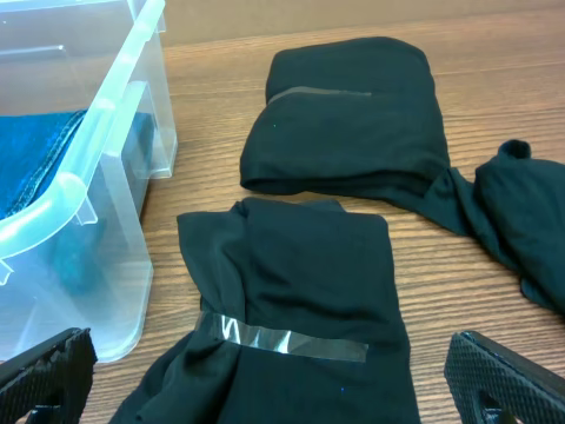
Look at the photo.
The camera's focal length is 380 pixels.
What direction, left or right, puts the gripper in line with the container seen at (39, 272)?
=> left
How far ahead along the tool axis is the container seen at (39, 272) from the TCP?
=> 6.2 cm
